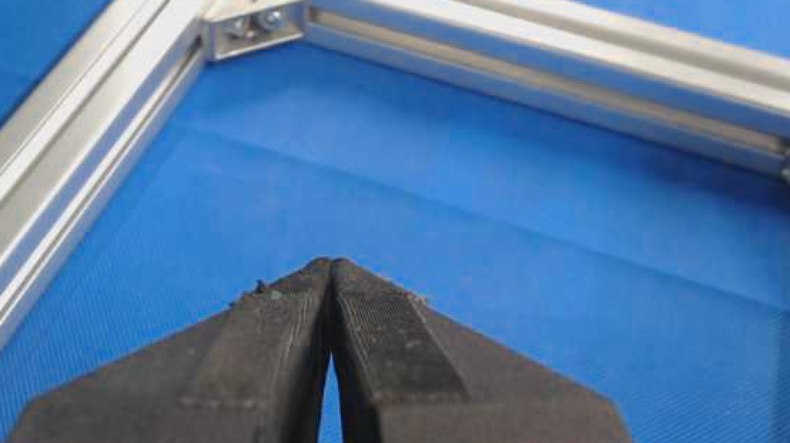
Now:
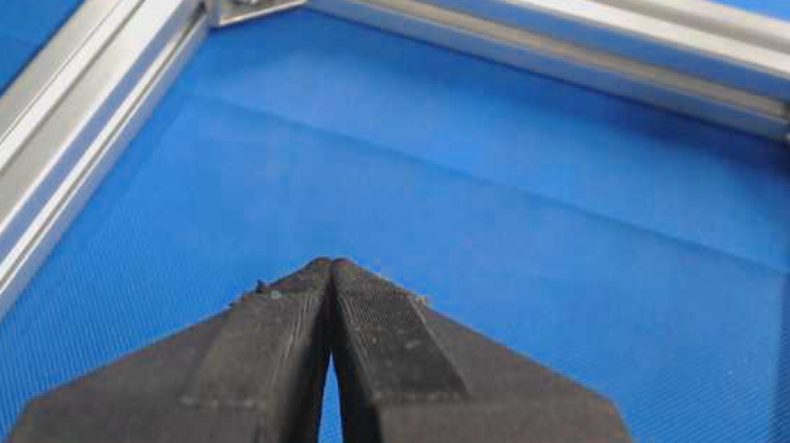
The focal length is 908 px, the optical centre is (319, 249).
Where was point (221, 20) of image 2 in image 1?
[218, 54]
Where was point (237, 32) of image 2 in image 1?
[233, 66]
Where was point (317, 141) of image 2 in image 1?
[315, 176]
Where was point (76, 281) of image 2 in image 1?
[72, 316]
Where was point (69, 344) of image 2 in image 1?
[64, 379]
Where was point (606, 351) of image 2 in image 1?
[605, 389]
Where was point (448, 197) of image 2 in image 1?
[446, 232]
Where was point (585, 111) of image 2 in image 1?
[582, 147]
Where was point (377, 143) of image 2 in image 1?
[375, 178]
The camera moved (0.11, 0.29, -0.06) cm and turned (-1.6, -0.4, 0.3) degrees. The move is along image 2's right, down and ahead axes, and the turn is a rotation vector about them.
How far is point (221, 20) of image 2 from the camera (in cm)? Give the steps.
Match in image 1: (218, 54)
Lens distortion: small
Without the rotation = (218, 54) rotated by (1.6, 0.4, -0.3) degrees = (223, 28)
Shift in y = 28 - 20 = 8 px, too small to triangulate
Depth by eye: about 33.3 cm
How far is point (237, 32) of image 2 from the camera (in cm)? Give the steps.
Match in image 1: (233, 66)
Lens distortion: small
Without the rotation = (233, 66) rotated by (1.6, 0.4, -0.3) degrees = (238, 40)
Shift in y = 40 - 32 = 8 px, too small to triangulate
Depth by eye: about 33.8 cm
